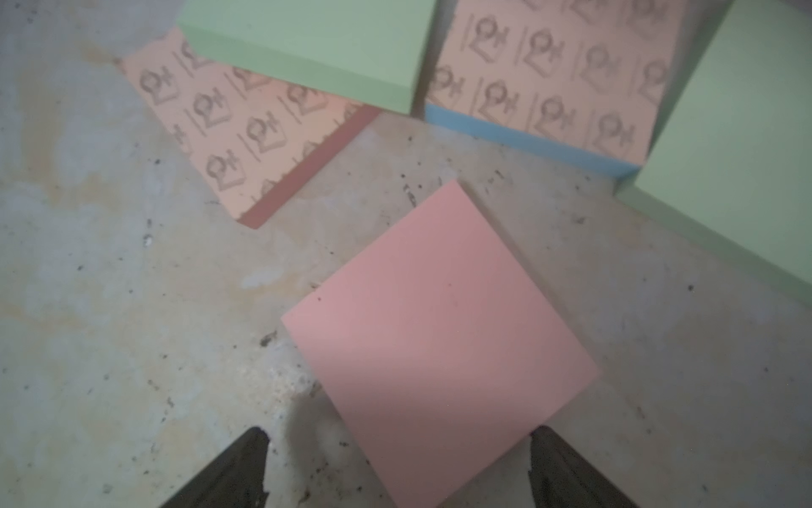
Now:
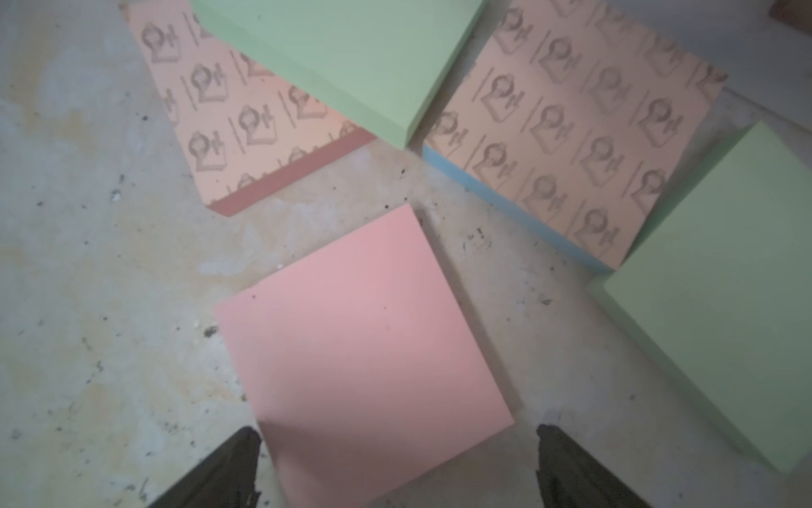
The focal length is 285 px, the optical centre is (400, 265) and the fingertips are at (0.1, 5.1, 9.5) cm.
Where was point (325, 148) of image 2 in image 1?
[334, 135]
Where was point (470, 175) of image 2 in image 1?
[477, 119]
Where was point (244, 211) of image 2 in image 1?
[270, 219]
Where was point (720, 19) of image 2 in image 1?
out of view
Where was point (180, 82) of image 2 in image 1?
[184, 115]
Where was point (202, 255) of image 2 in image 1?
[240, 271]
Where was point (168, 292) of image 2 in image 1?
[217, 315]
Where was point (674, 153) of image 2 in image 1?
[668, 40]
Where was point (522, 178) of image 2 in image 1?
[528, 107]
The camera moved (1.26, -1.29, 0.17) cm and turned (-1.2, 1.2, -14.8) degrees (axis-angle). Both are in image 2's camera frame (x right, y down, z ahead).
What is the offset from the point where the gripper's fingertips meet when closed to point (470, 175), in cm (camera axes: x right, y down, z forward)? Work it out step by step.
Match in image 1: (477, 119)
Lens distortion: small, but non-square pixels can throw off triangulation
Estimated depth ≈ 10.0 cm
Right of the camera ≈ 2.4 cm
Down from the camera ≈ -2.9 cm
Offset = (right, down, depth) − fingertips = (2.4, -2.9, 10.0) − (0.1, 5.1, 9.5) = (2.3, -8.0, 0.5) cm
Between the fingers? no
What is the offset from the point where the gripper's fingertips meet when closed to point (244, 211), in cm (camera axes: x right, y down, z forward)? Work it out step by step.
Match in image 1: (270, 219)
Lens distortion: small
With the camera's turn undone = (270, 219) rotated by (1.2, -1.2, 14.8) degrees = (279, 179)
Disparity in x = 279 − 244 = 35 px
Pixels from centre = 279 − 400 = -121 px
Depth = (focal length × move right − pixels from centre × move ahead) / disparity = (285 × 1.26 − (-121) × 0.17) / 35 = (359.1 − (-20.57)) / 35 = 379.67 / 35 = 10.8 cm
Right of the camera ≈ -5.9 cm
Down from the camera ≈ -1.9 cm
Offset = (right, down, depth) − fingertips = (-5.9, -1.9, 10.8) − (0.1, 5.1, 9.5) = (-6.0, -7.0, 1.3) cm
Between the fingers? no
